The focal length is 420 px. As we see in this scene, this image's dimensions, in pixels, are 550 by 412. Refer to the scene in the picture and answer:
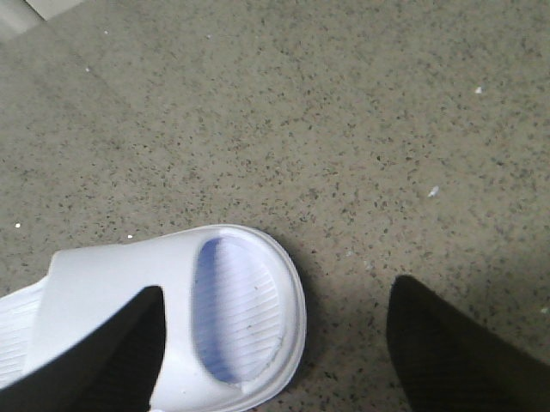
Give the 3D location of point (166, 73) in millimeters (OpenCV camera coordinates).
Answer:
(-96, -106, 362)

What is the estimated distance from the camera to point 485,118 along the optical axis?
0.23 meters

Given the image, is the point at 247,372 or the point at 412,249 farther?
the point at 412,249

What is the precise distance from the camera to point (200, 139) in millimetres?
306

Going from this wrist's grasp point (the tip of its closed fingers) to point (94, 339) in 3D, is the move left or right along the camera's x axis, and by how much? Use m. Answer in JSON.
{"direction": "left", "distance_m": 0.038}

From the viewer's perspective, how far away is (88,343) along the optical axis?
84mm

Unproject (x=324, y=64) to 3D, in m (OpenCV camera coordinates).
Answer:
(0.032, -0.093, 0.296)

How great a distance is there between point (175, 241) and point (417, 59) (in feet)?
0.61

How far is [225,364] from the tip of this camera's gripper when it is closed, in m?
0.09

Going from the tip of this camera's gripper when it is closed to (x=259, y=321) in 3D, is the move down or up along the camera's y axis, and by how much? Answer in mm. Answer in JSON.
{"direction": "down", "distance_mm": 28}

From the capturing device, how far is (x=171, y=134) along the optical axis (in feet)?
1.05

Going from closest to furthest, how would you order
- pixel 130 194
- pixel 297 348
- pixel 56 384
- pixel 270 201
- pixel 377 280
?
pixel 56 384
pixel 297 348
pixel 377 280
pixel 270 201
pixel 130 194

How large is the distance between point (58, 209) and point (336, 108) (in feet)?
0.74

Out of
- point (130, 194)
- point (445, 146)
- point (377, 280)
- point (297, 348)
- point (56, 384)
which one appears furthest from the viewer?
point (130, 194)

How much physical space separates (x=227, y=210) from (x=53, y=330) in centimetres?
11.4

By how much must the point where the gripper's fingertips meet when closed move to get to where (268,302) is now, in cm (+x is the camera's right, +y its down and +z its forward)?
(-0.5, 1.9, 8.6)

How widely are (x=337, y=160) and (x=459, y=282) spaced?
0.10 metres

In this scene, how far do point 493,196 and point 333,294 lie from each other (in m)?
0.09

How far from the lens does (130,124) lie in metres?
0.35

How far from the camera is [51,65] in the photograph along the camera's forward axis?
17.44 inches

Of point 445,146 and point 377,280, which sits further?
point 445,146

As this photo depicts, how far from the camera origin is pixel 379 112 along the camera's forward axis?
0.848ft

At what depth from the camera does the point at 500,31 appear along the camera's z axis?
254 mm

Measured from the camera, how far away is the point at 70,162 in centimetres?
35.0

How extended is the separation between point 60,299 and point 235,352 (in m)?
0.09

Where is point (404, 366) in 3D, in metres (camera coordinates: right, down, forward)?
(0.030, 0.041, 0.102)

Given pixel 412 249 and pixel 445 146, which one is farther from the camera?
pixel 445 146
